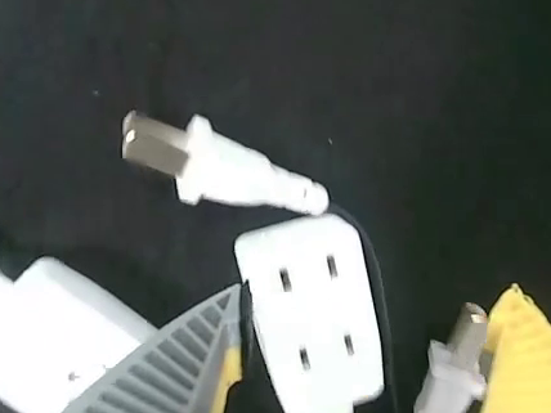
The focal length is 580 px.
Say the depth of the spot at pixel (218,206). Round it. 15 cm
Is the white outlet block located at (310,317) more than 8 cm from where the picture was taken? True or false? true
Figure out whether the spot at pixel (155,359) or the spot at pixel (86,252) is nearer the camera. the spot at pixel (155,359)
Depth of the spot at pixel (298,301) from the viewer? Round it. 15 cm
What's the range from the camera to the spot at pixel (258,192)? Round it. 15 cm
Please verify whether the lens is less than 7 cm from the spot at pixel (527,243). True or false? false
